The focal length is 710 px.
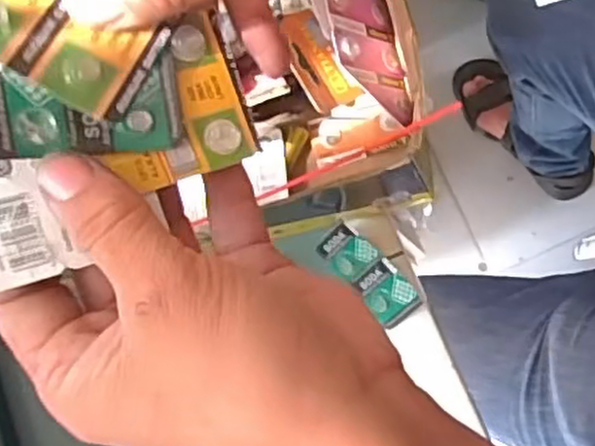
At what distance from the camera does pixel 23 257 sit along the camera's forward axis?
0.758 ft

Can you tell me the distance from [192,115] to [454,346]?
369 millimetres

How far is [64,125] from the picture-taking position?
0.763 ft

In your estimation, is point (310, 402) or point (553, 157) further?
point (553, 157)

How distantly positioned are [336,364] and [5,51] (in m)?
0.126

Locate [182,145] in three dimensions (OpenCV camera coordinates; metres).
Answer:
(-0.034, -0.025, 0.245)

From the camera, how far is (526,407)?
0.510 meters

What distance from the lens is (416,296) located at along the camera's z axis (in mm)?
343

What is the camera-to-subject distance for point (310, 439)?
0.192 meters

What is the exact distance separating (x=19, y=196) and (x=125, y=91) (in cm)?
4.2

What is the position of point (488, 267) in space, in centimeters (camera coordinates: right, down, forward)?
(29.2, 6.9, 104.4)

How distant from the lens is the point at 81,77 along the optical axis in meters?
0.227

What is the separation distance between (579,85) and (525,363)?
250 mm

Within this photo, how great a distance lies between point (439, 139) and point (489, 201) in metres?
0.125

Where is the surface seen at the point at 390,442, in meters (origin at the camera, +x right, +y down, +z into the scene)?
(0.027, 0.061, 0.199)

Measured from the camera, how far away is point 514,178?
3.428 ft

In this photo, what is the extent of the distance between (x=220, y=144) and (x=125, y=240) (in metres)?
0.054

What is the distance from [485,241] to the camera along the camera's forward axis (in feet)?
3.452

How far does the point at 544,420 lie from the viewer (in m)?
0.503
